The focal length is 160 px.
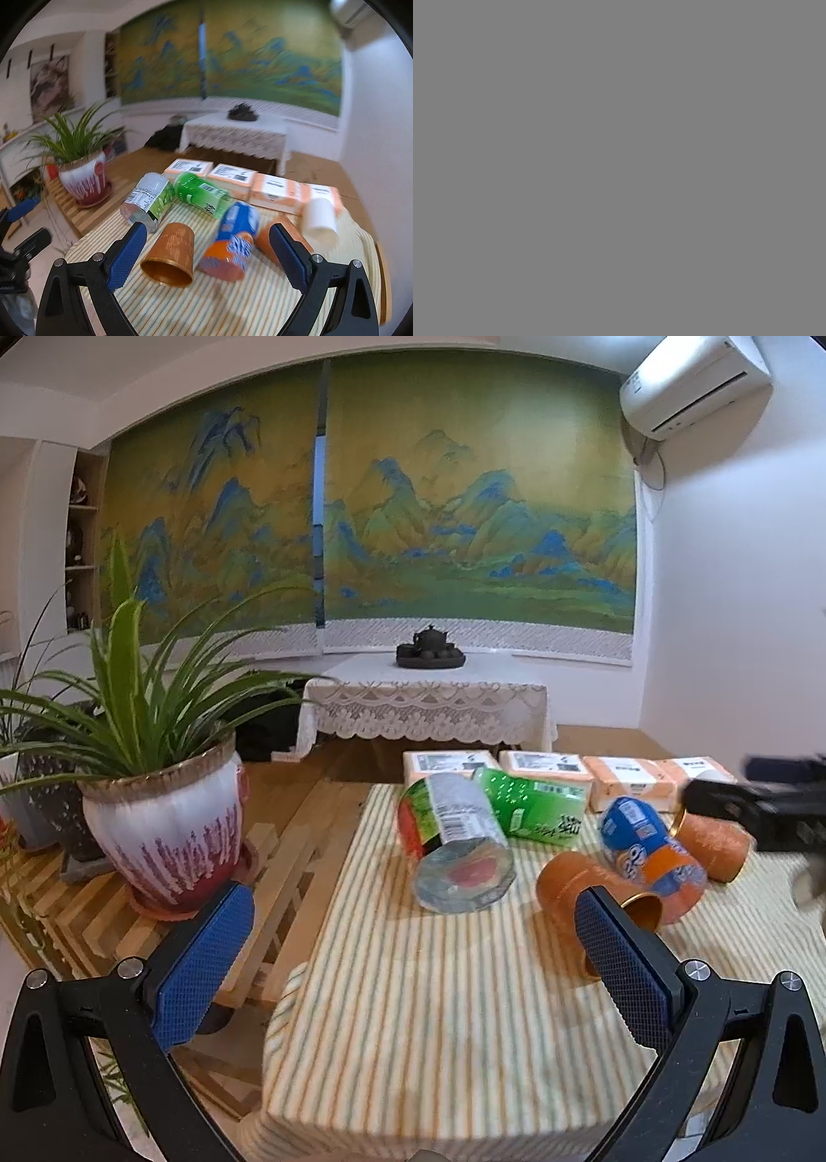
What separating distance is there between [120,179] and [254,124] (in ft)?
3.129

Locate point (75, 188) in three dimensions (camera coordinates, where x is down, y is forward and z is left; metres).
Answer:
(0.023, 0.318, 0.351)

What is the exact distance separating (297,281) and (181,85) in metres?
2.007

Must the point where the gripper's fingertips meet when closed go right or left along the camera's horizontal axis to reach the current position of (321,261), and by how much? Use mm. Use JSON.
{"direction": "right", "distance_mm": 58}

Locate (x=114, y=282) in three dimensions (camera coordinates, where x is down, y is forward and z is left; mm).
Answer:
(52, 59, 47)

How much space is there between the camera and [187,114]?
1.821 metres

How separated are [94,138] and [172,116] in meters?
1.707

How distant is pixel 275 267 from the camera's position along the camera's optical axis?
0.218 m

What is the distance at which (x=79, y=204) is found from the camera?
0.367m

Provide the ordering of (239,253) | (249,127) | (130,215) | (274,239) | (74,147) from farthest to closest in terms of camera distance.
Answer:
(249,127) > (74,147) > (130,215) > (239,253) > (274,239)

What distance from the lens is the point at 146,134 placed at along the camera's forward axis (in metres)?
2.208

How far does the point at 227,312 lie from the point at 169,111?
6.863ft

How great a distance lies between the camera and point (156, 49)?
147.8 cm

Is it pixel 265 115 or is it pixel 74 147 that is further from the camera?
pixel 265 115

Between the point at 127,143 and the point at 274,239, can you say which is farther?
the point at 127,143

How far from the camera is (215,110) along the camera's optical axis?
65.58 inches

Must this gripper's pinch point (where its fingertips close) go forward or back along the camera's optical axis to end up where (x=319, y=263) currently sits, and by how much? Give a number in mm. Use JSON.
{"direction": "back", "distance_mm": 72}

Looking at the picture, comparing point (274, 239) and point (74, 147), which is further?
point (74, 147)

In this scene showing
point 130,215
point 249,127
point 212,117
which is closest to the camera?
point 130,215

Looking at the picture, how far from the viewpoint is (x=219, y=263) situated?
0.184 m

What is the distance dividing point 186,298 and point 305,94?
173.3 cm

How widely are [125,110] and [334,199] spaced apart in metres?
2.761

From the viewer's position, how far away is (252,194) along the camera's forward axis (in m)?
0.344

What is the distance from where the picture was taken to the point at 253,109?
59.15 inches

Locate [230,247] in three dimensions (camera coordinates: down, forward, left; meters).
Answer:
(0.089, 0.194, -0.031)

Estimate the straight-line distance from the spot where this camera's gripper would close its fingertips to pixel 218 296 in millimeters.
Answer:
145

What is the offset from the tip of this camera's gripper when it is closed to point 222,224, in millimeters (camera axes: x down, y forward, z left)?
(34, 111, -23)
